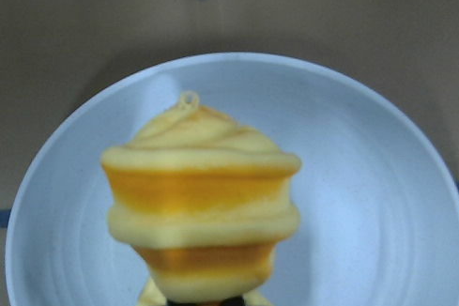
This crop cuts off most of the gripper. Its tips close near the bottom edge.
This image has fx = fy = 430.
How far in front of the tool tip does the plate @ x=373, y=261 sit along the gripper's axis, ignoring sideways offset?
About 4.0 centimetres, forward only.
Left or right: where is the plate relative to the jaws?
Confirmed: right.
